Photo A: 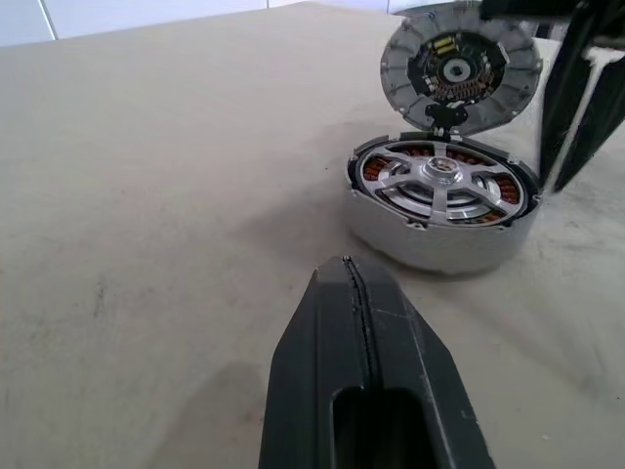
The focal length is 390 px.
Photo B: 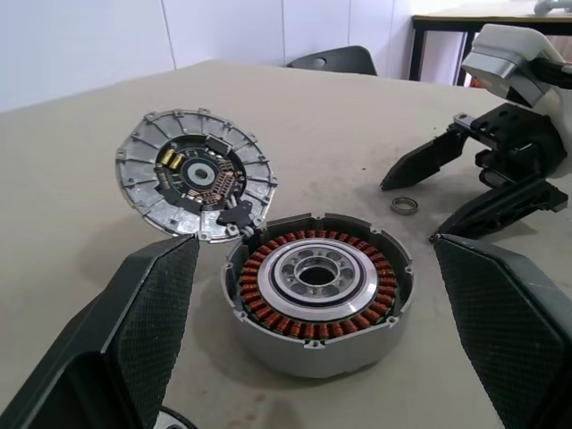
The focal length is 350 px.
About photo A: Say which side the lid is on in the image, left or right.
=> Right.
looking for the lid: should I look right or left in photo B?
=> Left.
